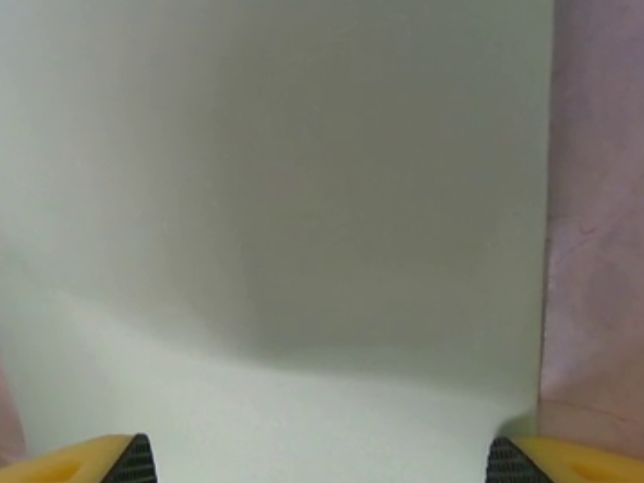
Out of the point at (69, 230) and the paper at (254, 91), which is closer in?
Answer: paper at (254, 91)
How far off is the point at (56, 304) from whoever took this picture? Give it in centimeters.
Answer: 12.1
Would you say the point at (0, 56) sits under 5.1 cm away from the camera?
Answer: nope
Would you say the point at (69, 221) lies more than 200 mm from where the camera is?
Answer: nope
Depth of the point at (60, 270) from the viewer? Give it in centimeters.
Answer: 11.6
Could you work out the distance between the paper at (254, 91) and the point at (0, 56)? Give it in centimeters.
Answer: 4.3
